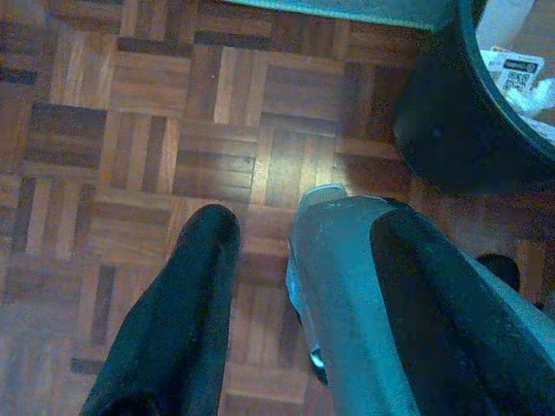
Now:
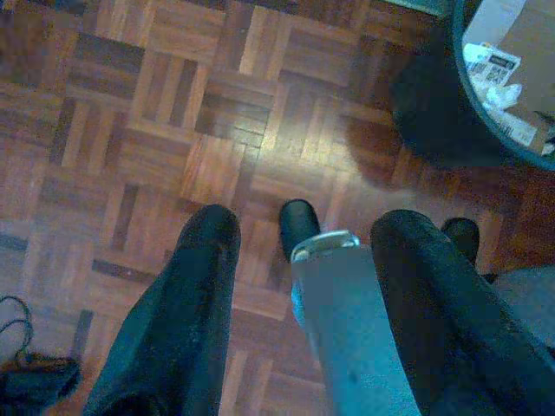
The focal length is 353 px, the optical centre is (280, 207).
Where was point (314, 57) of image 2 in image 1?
[296, 94]
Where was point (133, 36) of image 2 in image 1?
[93, 99]
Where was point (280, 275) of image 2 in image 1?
[293, 347]
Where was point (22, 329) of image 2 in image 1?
out of view
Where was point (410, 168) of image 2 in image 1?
[425, 203]
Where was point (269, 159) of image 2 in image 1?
[261, 215]
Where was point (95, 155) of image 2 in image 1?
[63, 237]
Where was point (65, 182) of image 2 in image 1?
[31, 272]
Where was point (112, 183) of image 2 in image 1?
[85, 266]
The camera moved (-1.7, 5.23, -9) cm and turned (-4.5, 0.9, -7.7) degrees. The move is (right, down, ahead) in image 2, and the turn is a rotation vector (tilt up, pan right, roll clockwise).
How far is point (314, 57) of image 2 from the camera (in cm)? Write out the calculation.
Match in image 1: (296, 94)
Lens distortion: small
With the camera's turn undone = (296, 94) rotated by (4.5, -0.9, 7.7) degrees = (308, 66)
Shift in y = 66 − 57 = 9 px, too small to triangulate
Estimated depth ≈ 64.1 cm
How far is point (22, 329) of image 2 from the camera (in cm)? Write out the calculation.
Match in image 1: out of view, so can't triangulate
Estimated depth ≈ 66.0 cm
